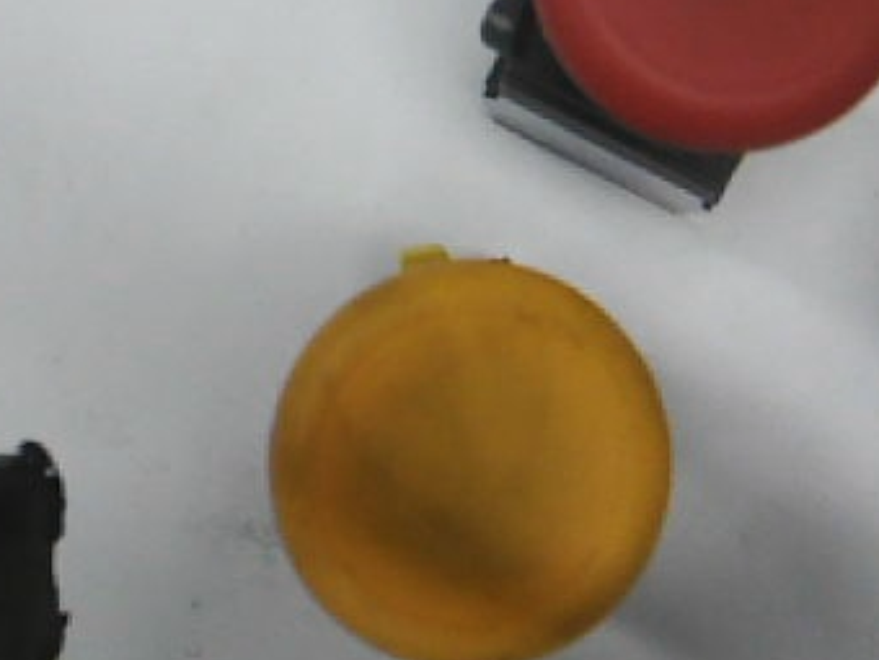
- What's the grasp width for the yellow button near (469,436)?
- roughly 0.04 meters
